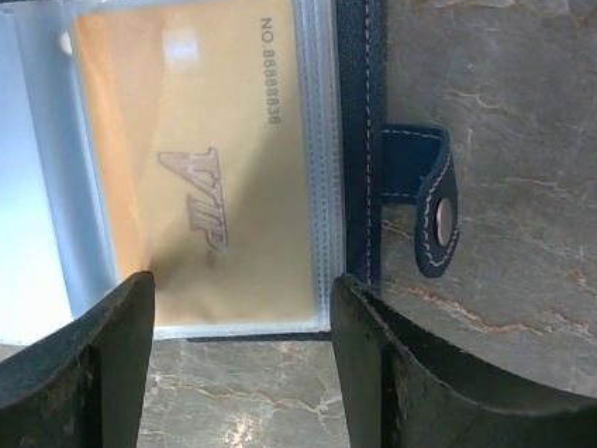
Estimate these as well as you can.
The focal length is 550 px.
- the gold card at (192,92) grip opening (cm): 5.5
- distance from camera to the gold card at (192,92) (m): 0.138
